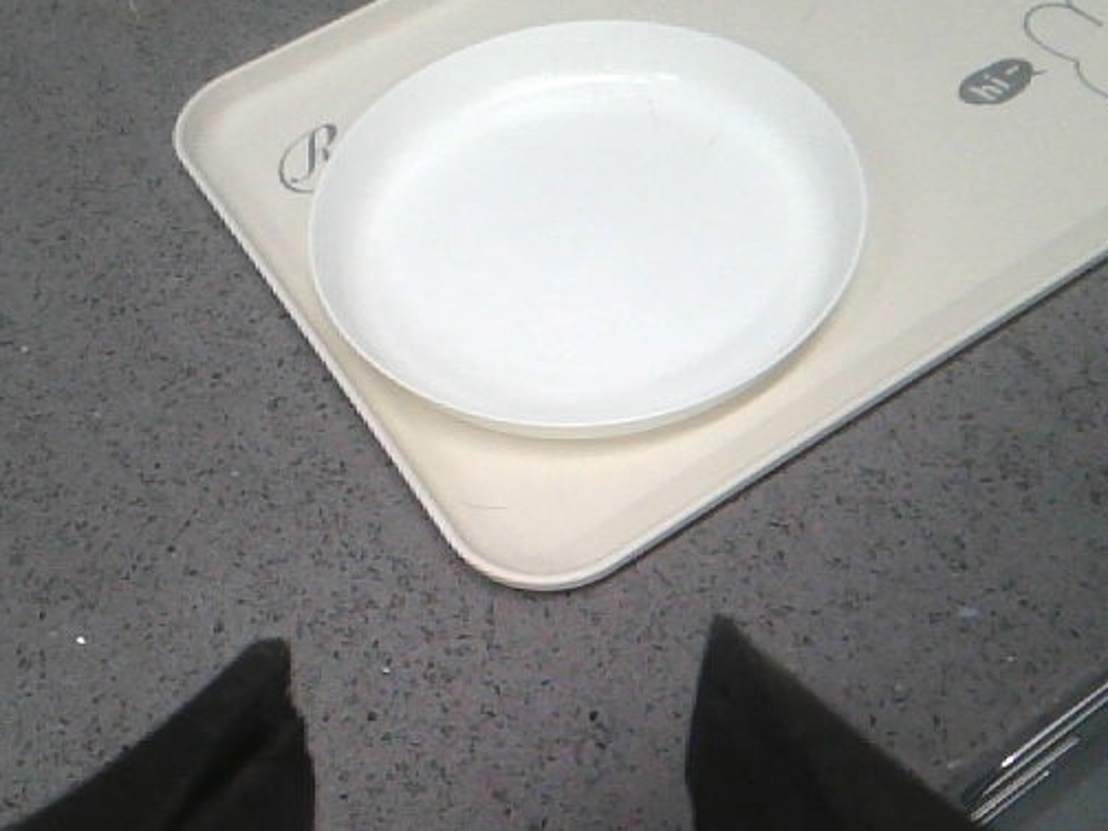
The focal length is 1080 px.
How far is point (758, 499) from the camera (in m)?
0.316
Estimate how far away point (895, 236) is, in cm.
35.9
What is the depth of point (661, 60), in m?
0.402
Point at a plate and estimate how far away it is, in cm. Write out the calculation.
Position in the image: (587, 223)
Opposite edges: (311, 229), (862, 229)
Size in the image = 862 - 311 = 551 px
Physical size ≈ 18.1 cm
Depth = focal length × physical size / size in the image = 1080 × 18.1 / 551 = 35.5 cm
